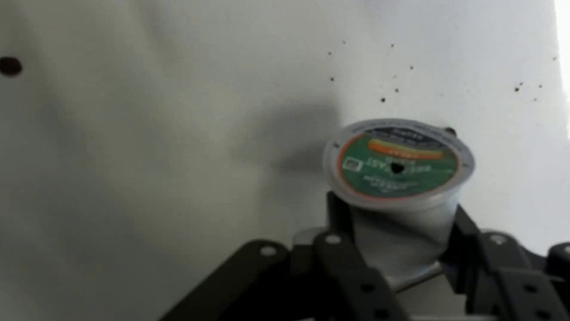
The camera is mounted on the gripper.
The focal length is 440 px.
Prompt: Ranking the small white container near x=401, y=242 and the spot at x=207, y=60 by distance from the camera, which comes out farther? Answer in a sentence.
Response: Between the small white container near x=401, y=242 and the spot at x=207, y=60, the more distant from the lens is the spot at x=207, y=60.

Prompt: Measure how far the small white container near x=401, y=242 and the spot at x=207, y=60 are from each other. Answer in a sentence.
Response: Measured point to point, the small white container near x=401, y=242 and the spot at x=207, y=60 are 10.8 centimeters apart.

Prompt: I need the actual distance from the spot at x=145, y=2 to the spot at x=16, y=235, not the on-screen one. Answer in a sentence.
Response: Measured point to point, the spot at x=145, y=2 and the spot at x=16, y=235 are 12.9 centimeters apart.

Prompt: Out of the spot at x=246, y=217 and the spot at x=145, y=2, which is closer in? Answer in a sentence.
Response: Comparing the spot at x=246, y=217 and the spot at x=145, y=2, the smaller distance from the camera belongs to the spot at x=145, y=2.

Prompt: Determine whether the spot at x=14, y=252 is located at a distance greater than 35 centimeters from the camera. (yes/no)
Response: no

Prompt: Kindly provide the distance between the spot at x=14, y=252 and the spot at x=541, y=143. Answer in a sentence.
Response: From the spot at x=14, y=252 to the spot at x=541, y=143 it is 26.1 centimeters.

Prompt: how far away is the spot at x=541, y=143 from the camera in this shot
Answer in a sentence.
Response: The distance from the camera to the spot at x=541, y=143 is 20.4 centimeters.

